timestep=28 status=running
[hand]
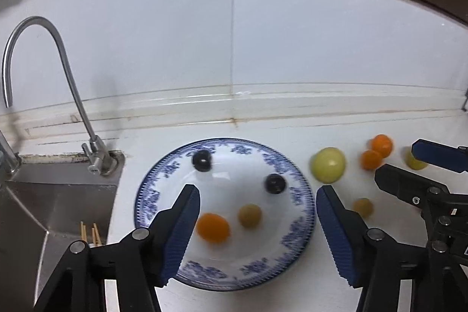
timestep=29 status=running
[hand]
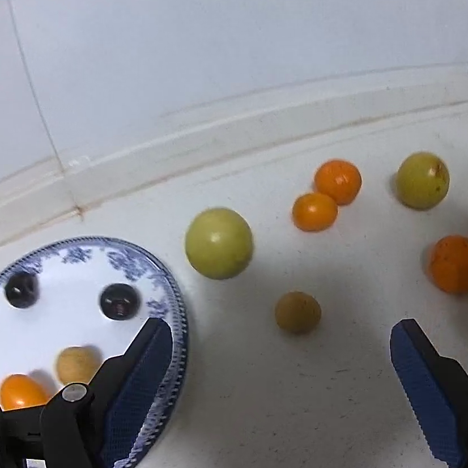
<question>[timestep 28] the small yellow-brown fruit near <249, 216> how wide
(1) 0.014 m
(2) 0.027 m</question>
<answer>(2) 0.027 m</answer>
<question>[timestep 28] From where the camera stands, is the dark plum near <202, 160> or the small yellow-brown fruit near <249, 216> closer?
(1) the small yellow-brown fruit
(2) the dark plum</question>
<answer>(1) the small yellow-brown fruit</answer>
